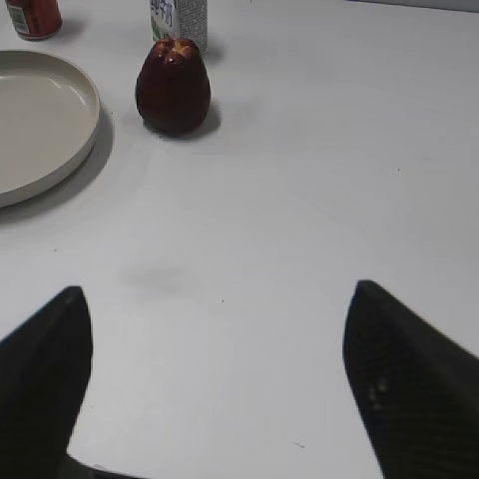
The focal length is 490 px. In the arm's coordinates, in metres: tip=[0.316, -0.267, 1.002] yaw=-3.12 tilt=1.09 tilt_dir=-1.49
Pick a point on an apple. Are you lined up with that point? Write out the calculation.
Apple: pixel (174, 85)
Spot straight below the gripper: below the image
Offset right in the image: about -0.055 m
Offset up in the image: about 0.316 m
Image right, in the arm's axes = (cos(yaw), sin(yaw)) = (cos(-3.12), sin(-3.12)) = (-1.000, -0.022)
Image up, in the arm's axes = (-sin(yaw), cos(yaw)) = (0.022, -1.000)
Move = offset right * image right + offset up * image up = -0.055 * (-1.000, -0.022) + 0.316 * (0.022, -1.000) = (0.062, -0.315) m
New position = tip + move = (0.316, -0.267) + (0.062, -0.315) = (0.378, -0.582) m
Length of the move = sqrt(0.062^2 + (-0.315)^2) = 0.321 m
Lined up (within 0.02 m)? 0.321 >= 0.02, so no
